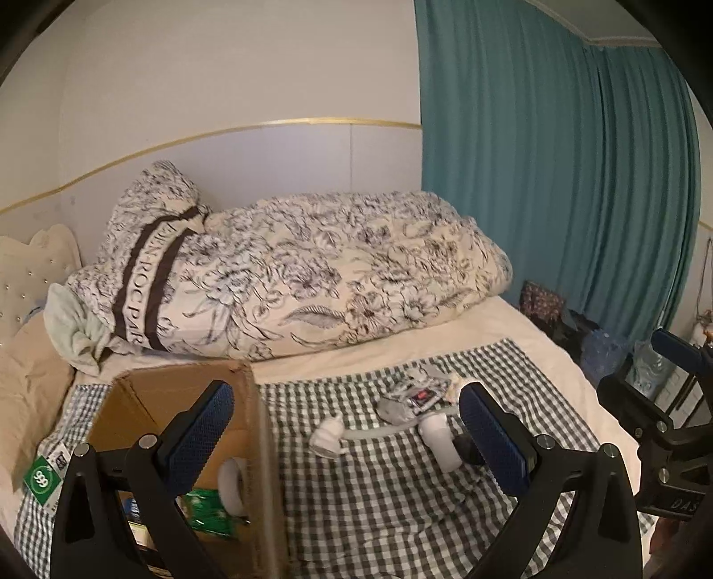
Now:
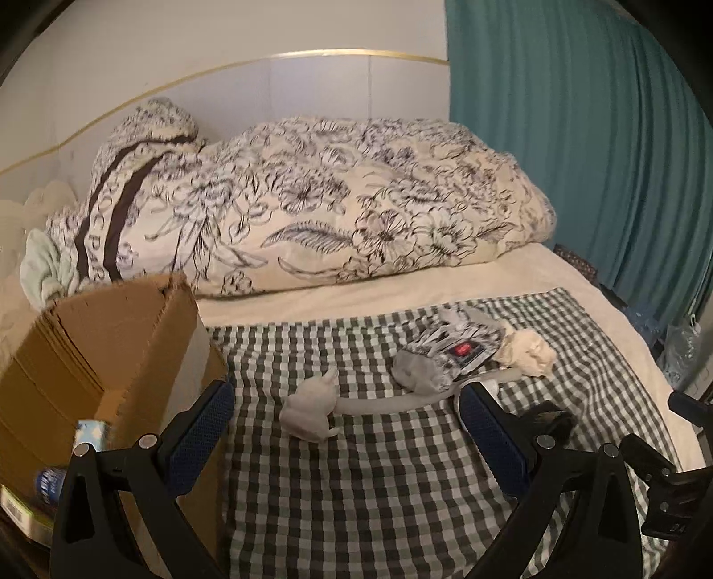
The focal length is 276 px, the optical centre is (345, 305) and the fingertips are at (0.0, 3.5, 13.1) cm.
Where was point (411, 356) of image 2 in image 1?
[388, 402]
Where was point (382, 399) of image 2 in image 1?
[371, 429]
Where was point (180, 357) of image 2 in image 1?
[258, 419]
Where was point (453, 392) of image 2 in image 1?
[417, 422]
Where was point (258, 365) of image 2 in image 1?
[287, 412]
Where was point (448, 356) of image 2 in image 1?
[411, 400]
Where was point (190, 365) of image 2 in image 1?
[261, 422]
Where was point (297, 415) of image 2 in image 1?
[322, 441]
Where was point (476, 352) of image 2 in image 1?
[430, 396]
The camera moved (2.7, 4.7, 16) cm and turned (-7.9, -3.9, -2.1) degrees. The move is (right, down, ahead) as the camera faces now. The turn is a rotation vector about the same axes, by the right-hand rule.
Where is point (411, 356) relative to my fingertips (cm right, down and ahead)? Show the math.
Same point in image 1: (388, 402)
Lens distortion: small
Corrected for the turn = (388, 402) rotated by (7.9, 3.9, 2.1) degrees = (403, 364)
Disparity in x = 403 - 411 = -8 px, too small to triangulate
Depth: about 26.1 cm
Right of the camera: about 6.5 cm
Down from the camera: about 5.0 cm
Offset = (right, down, depth) - fingertips = (6.5, 5.0, 26.1) - (0.0, 3.5, 13.1) = (6.5, 1.5, 13.0) cm
Between the fingers? no
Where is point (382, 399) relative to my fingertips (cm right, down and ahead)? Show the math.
Same point in image 1: (371, 429)
Lens distortion: too large to triangulate
Depth: about 27.0 cm
Right of the camera: about 3.8 cm
Down from the camera: about 9.7 cm
Offset = (right, down, depth) - fingertips = (3.8, 9.7, 27.0) - (0.0, 3.5, 13.1) = (3.8, 6.2, 13.9) cm
Between the fingers? no
